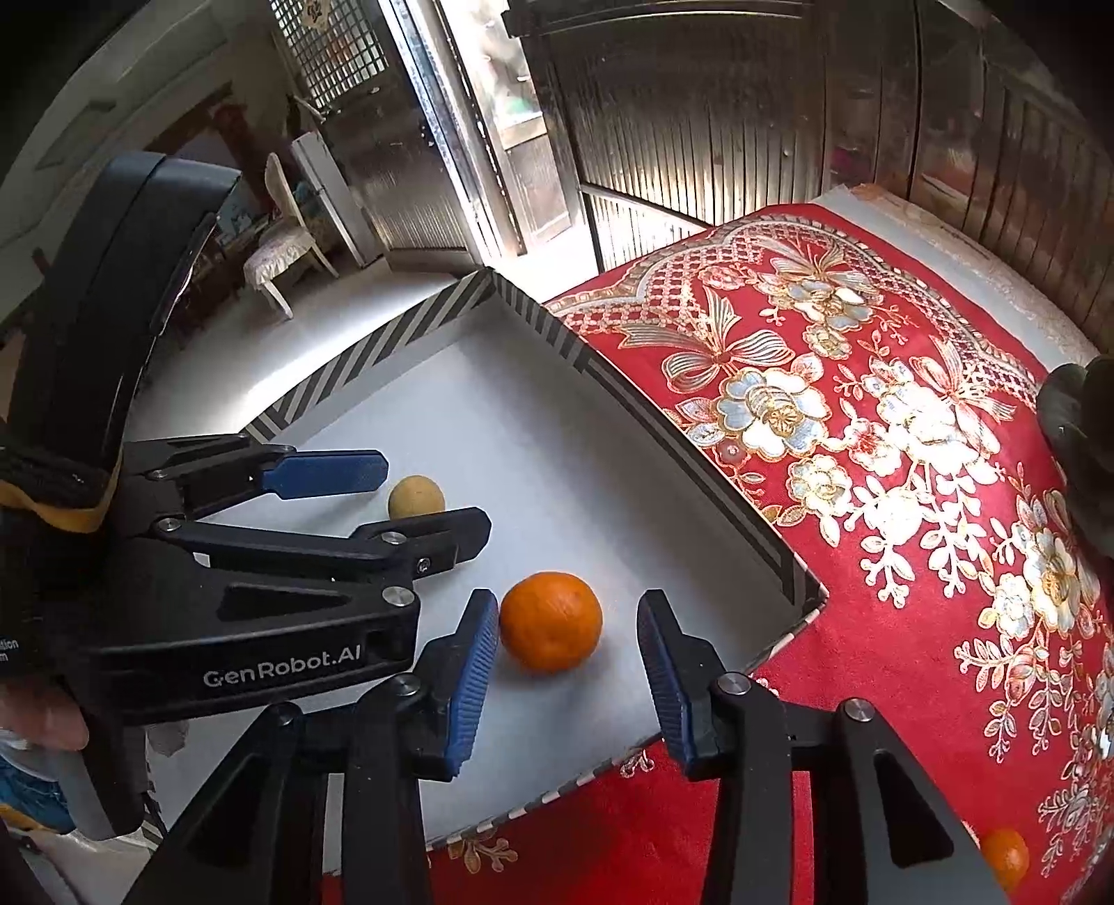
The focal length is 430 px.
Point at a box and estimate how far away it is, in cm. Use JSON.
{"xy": [530, 307], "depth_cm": 19.1}
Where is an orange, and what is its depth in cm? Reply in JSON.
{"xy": [551, 622], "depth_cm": 12.1}
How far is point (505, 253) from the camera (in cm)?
175.3
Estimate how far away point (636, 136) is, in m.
0.58
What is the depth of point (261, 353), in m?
2.00
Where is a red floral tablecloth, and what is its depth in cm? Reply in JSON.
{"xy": [871, 432], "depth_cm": 15.2}
